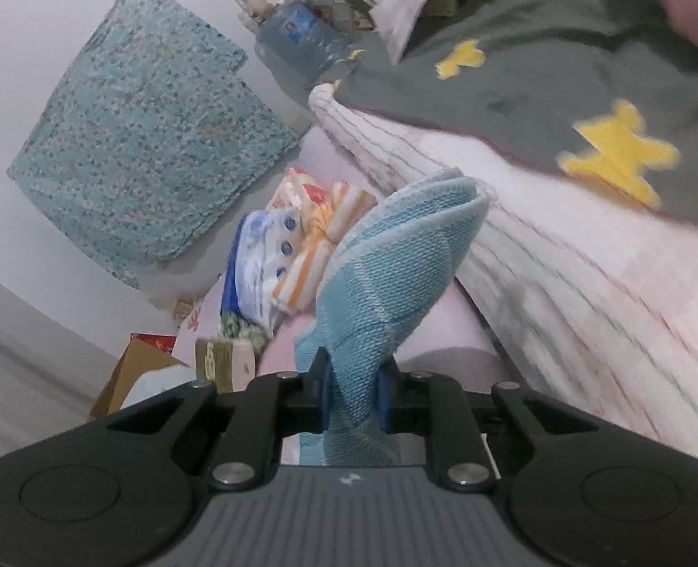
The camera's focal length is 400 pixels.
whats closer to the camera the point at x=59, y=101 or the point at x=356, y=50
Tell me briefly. The point at x=356, y=50.
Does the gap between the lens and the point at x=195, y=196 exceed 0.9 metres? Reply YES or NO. YES
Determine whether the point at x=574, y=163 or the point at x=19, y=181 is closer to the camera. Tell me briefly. Looks like the point at x=574, y=163.
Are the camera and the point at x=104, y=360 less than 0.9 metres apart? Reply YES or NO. NO
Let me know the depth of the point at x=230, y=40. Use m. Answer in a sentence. I'd estimate 1.54 metres.
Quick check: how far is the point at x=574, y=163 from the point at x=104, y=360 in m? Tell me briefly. About 1.91 metres apart.
